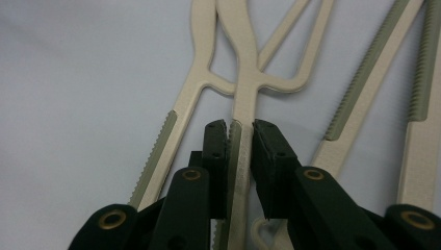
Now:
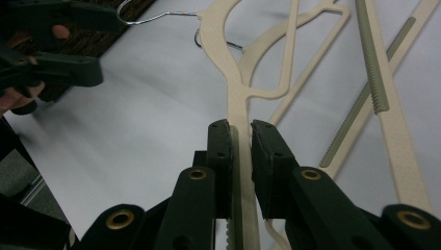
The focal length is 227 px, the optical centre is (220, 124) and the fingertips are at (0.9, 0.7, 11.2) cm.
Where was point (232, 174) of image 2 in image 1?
[227, 174]
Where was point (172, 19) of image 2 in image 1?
out of view
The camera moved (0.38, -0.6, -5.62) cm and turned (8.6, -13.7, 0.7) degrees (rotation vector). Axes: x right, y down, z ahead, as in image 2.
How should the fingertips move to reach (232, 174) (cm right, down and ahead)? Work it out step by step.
Same point in image 1: (227, 174)
Lens distortion: small
Without the rotation = (227, 174) rotated by (-8.6, 13.7, -0.7) degrees = (286, 214)
Shift in x = 286 - 232 = 54 px
Pixels from centre = 286 - 220 = 66 px
Depth = (focal length · move right - pixels from centre · move ahead) / shift = (227 · 0.38 - 66 · (-5.62)) / 54 = (86.26 - (-370.92)) / 54 = 457.18 / 54 = 8.5 cm
Right of the camera = (x - centre x) · depth / focal length = (232 - 220) · 8.5 / 227 = 0.4 cm
Down from the camera = (y - centre y) · depth / focal length = (174 - 124) · 8.5 / 227 = 1.9 cm
From the fingertips = (right, down, depth) - fingertips = (0.4, 1.9, 8.5) - (0.9, 0.7, 11.2) = (-0.5, 1.2, -2.7) cm
Would closing now pinch that exact spot? maybe
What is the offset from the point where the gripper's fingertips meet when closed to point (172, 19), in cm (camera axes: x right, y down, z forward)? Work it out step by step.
Same point in image 1: out of view, so can't triangulate
Depth ≈ 30.9 cm
Right of the camera = (x - centre x) · depth / focal length = (172 - 220) · 30.9 / 227 = -6.5 cm
Down from the camera = (y - centre y) · depth / focal length = (19 - 124) · 30.9 / 227 = -14.3 cm
From the fingertips = (right, down, depth) - fingertips = (-6.5, -14.3, 30.9) - (0.9, 0.7, 11.2) = (-7.4, -15.0, 19.7) cm
Would closing now pinch that exact spot? no
